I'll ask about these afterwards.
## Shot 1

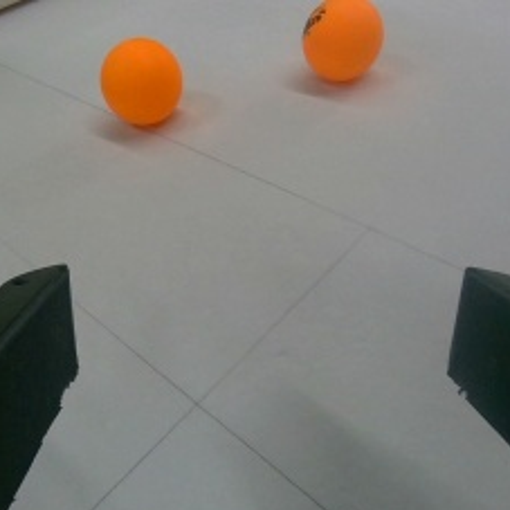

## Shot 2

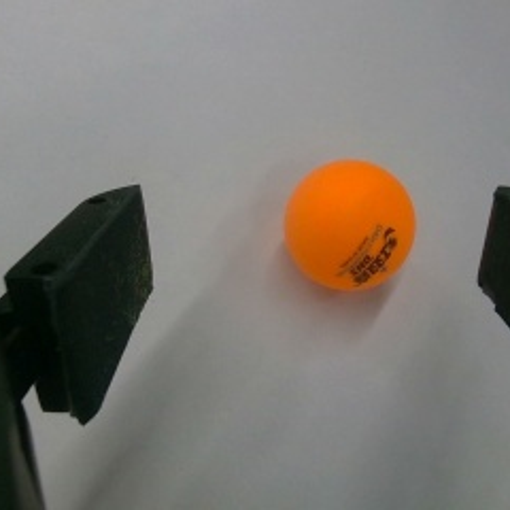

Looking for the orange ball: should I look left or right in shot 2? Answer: Right
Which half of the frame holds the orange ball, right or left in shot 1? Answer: Left
